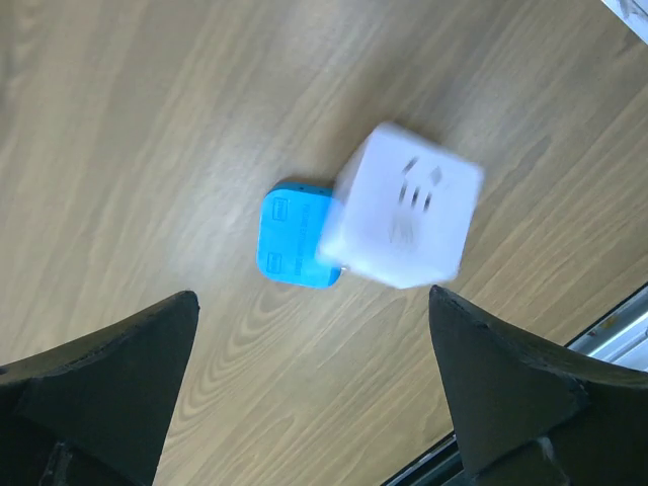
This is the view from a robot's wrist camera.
On a slide of this picture viewed from its reverse side, which way from the blue plug at pixel column 291, row 248 is the cube at pixel column 403, row 208, right or left? Left
Should I tell a person facing the camera to turn to their right from the blue plug at pixel column 291, row 248 to find the cube at pixel column 403, row 208? No
